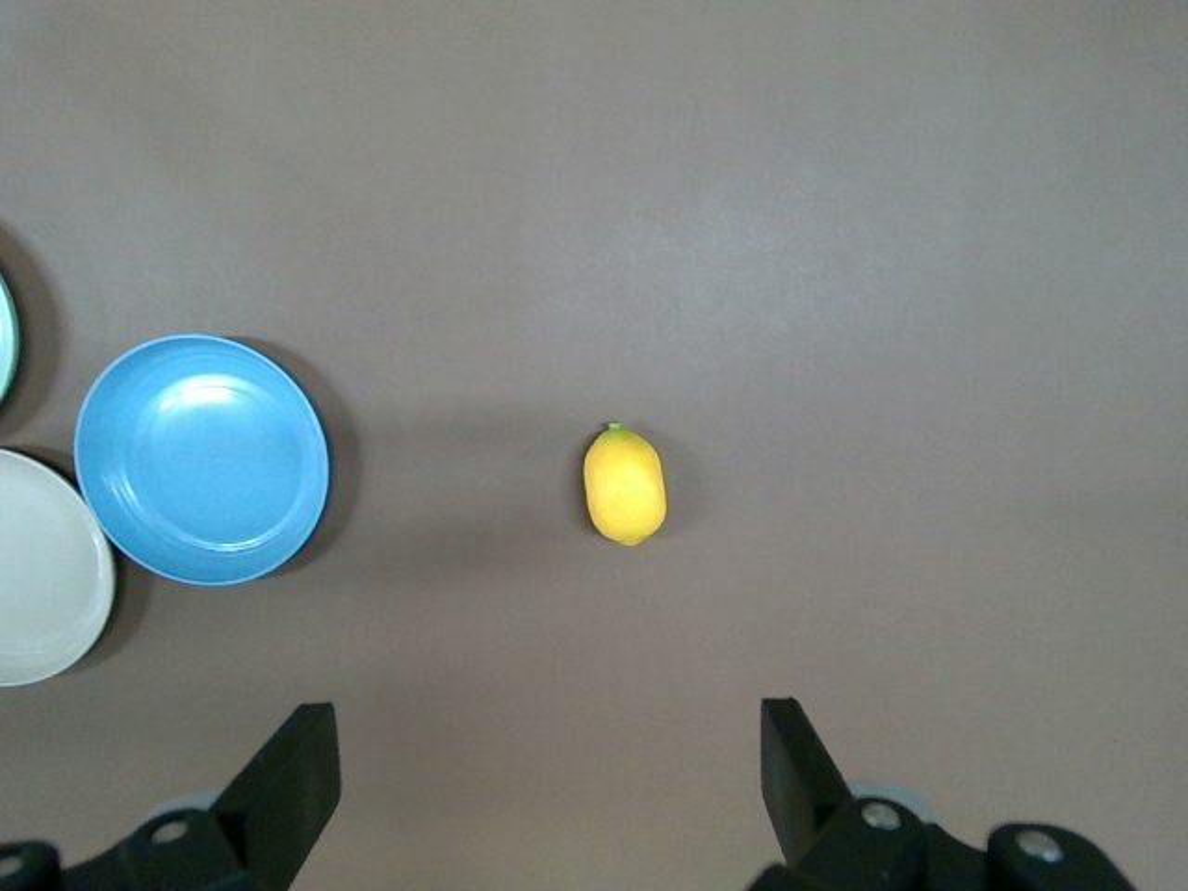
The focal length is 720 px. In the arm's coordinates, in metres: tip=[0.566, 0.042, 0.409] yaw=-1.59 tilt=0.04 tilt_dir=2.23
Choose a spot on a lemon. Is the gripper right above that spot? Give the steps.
Lemon: pixel (624, 477)
Going straight down, the gripper lands at: (596, 457)
Error right in the image ≈ 0.020 m
Error up in the image ≈ -0.013 m
Image right, in the arm's axes = (cos(yaw), sin(yaw)) = (cos(-1.59), sin(-1.59)) = (-0.019, -1.000)
Image up, in the arm's axes = (-sin(yaw), cos(yaw)) = (1.000, -0.019)
Move = error right × image right + error up × image up = 0.020 × (-0.019, -1.000) + (-0.013) × (1.000, -0.019) = (-0.013, -0.020) m
Goal = tip + move = (0.566, 0.042) + (-0.013, -0.020) = (0.553, 0.022) m
Length of the move = √((-0.013)² + (-0.020)²) = 0.024 m
Lined up (within 0.02 m)? 0.024 ≥ 0.02, so no
